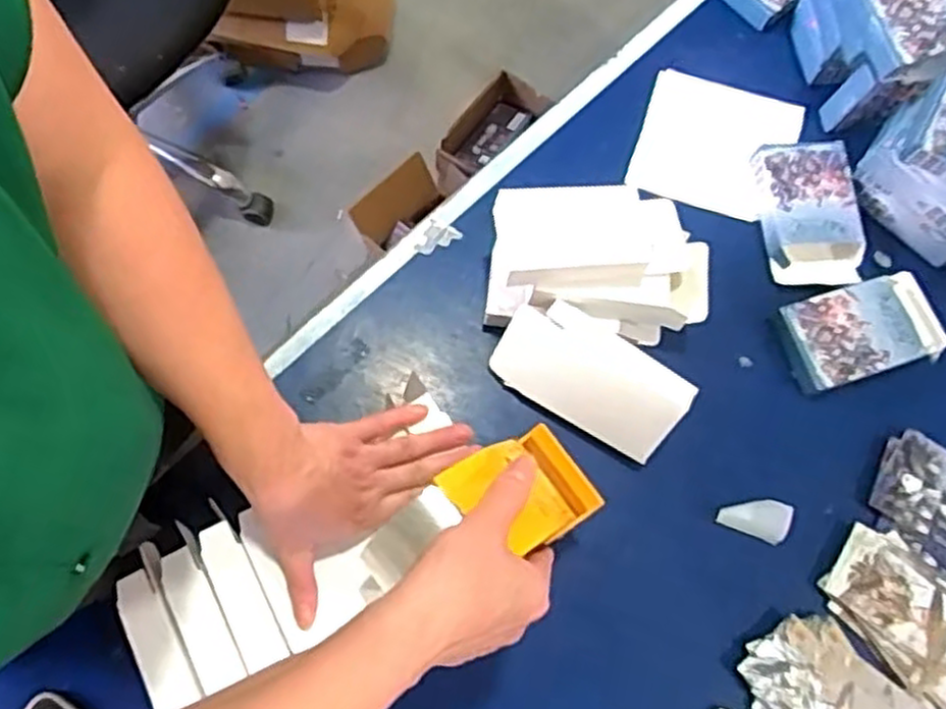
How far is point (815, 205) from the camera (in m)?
0.684
